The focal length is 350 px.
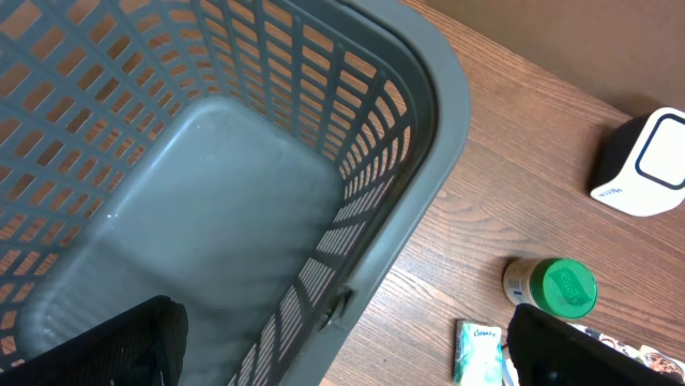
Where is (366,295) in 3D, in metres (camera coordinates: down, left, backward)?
(0.050, -0.011, -0.170)

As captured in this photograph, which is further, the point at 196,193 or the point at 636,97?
the point at 636,97

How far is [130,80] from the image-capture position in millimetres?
324

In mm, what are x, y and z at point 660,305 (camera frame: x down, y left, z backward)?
(155, -441, -479)

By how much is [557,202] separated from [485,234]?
12.1 centimetres

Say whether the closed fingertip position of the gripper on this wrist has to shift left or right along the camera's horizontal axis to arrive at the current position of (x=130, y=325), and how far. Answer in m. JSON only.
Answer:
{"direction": "left", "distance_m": 0.045}

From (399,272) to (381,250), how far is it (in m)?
0.296

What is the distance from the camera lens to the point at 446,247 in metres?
0.467

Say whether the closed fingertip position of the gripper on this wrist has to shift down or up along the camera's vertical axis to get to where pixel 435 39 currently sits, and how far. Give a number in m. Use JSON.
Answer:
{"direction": "up", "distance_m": 0.122}

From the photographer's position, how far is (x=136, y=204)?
409mm

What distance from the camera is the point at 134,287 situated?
39.4 centimetres

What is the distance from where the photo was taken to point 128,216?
0.405 metres

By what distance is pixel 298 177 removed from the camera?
1.429ft

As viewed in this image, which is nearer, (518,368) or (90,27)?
(518,368)

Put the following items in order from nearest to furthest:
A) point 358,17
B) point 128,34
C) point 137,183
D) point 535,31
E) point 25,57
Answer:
point 358,17, point 25,57, point 128,34, point 137,183, point 535,31

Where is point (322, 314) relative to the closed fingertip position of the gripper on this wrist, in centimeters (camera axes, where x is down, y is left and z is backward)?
(2.5, 0.9, -7.4)

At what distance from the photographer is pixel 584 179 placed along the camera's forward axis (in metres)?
0.505

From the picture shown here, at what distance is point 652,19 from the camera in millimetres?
411

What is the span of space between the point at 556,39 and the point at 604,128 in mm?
156

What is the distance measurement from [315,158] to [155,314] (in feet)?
1.181

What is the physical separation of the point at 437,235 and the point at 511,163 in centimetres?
15.5

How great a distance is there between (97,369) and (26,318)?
16.97 inches

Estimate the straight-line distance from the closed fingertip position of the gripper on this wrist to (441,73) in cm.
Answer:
15.2

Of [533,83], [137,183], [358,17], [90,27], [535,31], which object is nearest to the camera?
[358,17]

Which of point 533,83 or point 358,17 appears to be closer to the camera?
point 358,17

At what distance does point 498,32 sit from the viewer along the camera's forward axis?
0.527m

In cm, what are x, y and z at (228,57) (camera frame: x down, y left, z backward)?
(-13.3, 11.2, -33.7)
